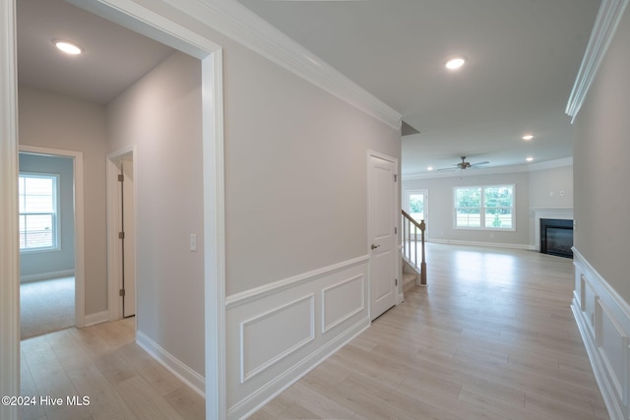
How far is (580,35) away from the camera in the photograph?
2.03 metres

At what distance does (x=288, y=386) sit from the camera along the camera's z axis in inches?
85.6

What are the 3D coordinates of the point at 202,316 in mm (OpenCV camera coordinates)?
(-854, 806, 2098)

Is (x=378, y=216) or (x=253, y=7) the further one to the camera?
(x=378, y=216)

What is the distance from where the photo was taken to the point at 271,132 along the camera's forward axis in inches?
81.4

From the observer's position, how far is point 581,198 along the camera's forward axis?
2955mm

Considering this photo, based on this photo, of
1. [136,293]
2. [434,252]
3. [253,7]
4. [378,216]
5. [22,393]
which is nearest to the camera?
[253,7]

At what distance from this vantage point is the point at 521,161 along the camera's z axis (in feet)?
26.3

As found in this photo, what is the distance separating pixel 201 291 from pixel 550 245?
30.6ft

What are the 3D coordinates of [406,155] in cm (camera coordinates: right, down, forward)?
(228, -136, 693)

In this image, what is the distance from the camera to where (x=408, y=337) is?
296 centimetres

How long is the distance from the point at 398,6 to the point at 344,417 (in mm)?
2695

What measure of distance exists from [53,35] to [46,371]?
2.75m

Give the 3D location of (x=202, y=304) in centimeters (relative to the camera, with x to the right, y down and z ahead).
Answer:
(-85, 71, 209)

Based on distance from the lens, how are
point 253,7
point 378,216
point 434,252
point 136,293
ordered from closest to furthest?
point 253,7
point 136,293
point 378,216
point 434,252

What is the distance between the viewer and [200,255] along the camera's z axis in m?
2.09

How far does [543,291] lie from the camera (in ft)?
14.7

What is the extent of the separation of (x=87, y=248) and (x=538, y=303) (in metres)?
6.02

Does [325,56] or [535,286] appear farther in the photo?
[535,286]

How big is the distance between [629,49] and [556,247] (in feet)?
26.4

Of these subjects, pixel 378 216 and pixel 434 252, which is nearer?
pixel 378 216

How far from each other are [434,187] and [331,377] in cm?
956

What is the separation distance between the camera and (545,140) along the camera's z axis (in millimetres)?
5359
